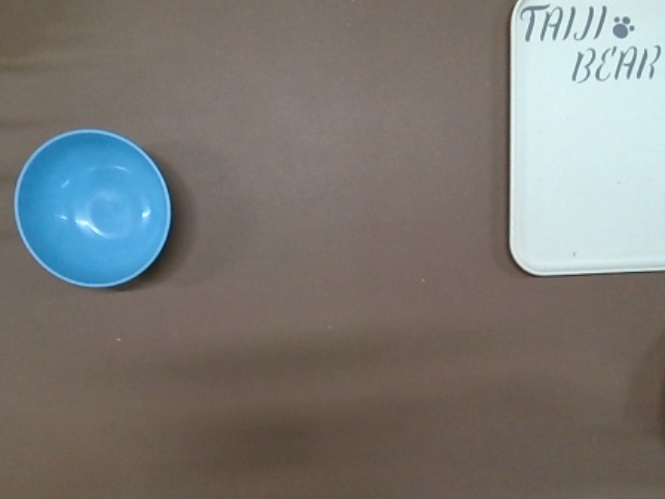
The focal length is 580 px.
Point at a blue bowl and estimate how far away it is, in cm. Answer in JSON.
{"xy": [92, 198], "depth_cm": 52.9}
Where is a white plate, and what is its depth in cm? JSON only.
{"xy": [646, 92], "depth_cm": 53.5}
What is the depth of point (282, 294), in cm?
55.6
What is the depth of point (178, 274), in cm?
55.2
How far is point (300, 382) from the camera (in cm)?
56.7
